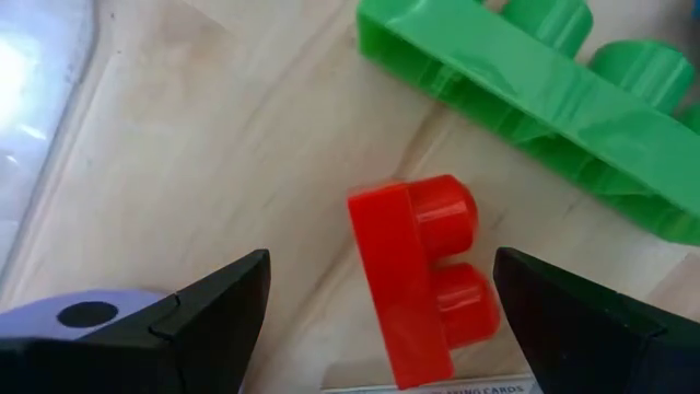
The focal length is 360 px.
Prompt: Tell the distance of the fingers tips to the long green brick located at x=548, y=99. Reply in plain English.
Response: The long green brick located at x=548, y=99 is located 6.4 centimeters from the end effector's fingertips.

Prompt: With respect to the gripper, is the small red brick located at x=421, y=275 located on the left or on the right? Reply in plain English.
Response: Aligning the TCP with the small red brick located at x=421, y=275 requires a shift to the right.

